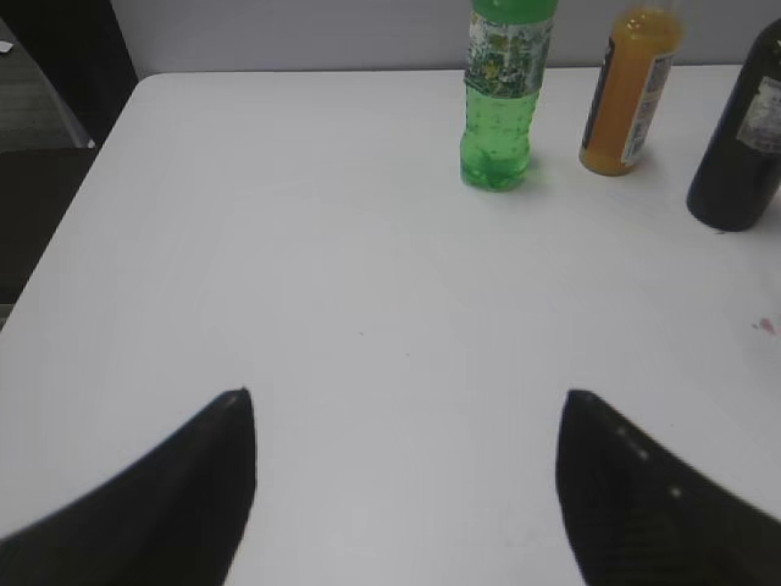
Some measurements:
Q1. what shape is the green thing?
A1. it's tall and roughly cylindrical, with a slight curve in at the lower part.

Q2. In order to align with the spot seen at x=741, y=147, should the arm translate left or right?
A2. right

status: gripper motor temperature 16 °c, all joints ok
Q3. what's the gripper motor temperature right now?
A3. 16 °c

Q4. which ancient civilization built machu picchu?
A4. the inca built machu picchu in the 15th century.

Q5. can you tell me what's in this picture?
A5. a green, an amber and a dark bottle stand near the far edge of a mostly empty white surface, with two dark gripper fingers blurred in the foreground.

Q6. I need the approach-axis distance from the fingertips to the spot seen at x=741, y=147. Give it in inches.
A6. 11.6

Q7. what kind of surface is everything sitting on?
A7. it's a plain, smooth white surface that looks like a tabletop.

